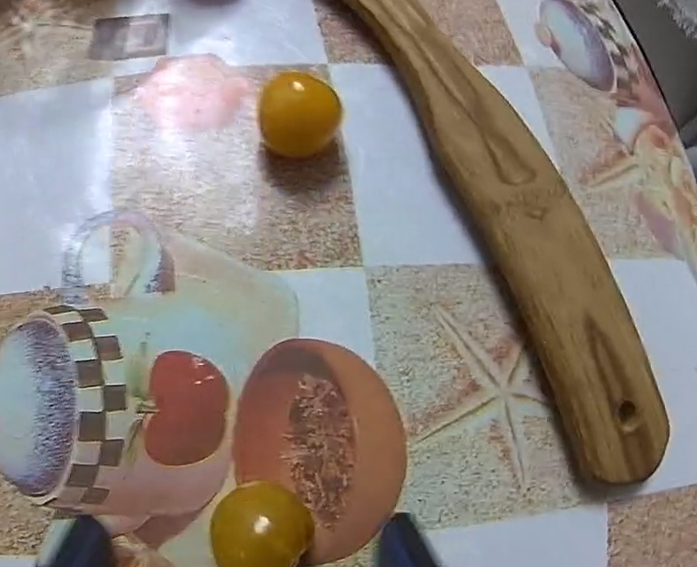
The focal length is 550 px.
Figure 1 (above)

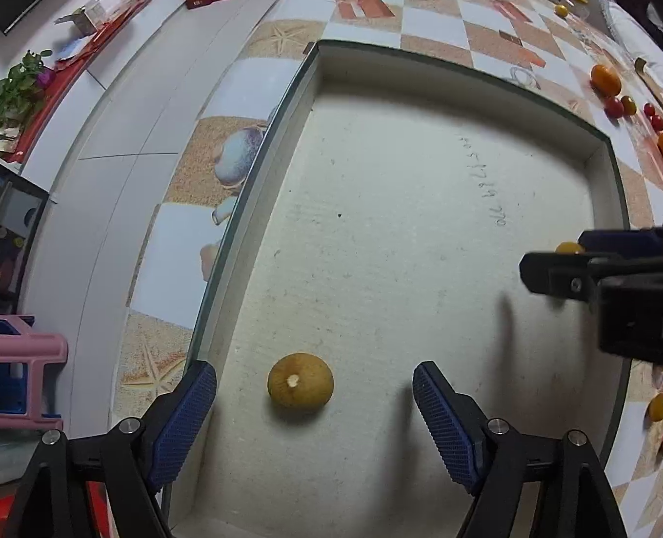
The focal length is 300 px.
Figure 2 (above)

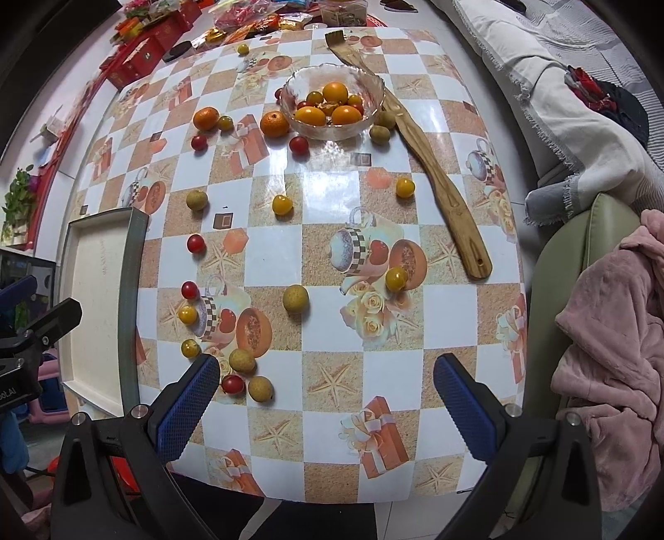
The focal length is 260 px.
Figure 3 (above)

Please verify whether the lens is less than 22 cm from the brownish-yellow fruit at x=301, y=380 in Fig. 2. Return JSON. {"answer": true}
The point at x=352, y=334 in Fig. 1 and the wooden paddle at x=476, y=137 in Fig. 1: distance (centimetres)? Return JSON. {"answer_cm": 6.4}
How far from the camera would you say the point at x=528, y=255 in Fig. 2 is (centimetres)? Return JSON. {"answer_cm": 11.3}
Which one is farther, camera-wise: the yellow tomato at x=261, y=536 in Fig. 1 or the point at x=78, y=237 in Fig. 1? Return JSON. {"answer": "point at x=78, y=237 in Fig. 1"}
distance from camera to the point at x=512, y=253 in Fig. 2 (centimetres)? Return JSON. {"answer_cm": 14.0}
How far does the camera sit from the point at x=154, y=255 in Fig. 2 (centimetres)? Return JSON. {"answer_cm": 15.0}
